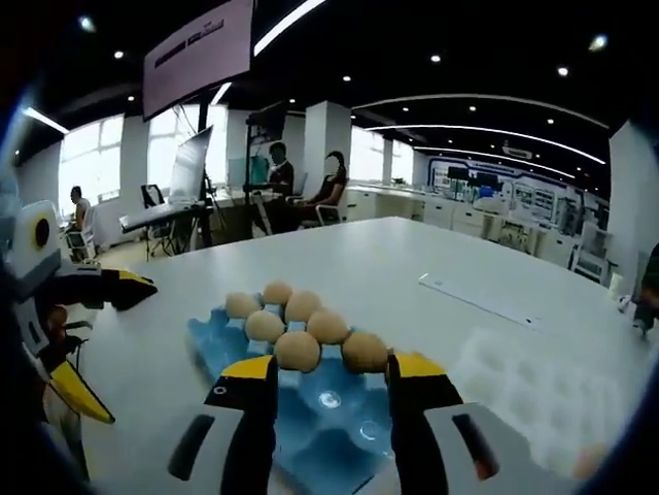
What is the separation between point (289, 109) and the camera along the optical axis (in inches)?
168.35

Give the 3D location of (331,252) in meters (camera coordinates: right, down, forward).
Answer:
(-0.005, -0.010, 0.549)

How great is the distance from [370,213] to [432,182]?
4126mm

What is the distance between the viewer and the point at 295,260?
0.487m

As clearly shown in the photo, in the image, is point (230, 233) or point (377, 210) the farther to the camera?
point (377, 210)

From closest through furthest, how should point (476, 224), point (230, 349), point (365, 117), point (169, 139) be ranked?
point (230, 349)
point (476, 224)
point (169, 139)
point (365, 117)

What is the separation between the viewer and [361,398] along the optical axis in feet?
0.464

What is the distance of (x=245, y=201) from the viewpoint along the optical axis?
1734 mm

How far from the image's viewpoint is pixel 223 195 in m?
2.148

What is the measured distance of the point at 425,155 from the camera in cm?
589.7

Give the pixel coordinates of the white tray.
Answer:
(525, 387)

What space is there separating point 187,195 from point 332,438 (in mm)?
735

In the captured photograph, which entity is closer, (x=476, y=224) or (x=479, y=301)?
(x=479, y=301)

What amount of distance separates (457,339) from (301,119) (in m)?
5.671

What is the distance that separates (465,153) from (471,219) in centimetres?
518.7

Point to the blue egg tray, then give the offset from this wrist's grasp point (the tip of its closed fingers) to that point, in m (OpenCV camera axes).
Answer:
(330, 433), offset (-0.013, 0.064, -0.017)

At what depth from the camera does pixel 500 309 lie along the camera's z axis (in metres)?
0.299

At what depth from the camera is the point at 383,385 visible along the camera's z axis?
0.486 feet

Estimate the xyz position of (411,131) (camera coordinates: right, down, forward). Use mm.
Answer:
(2372, -3763, 5501)
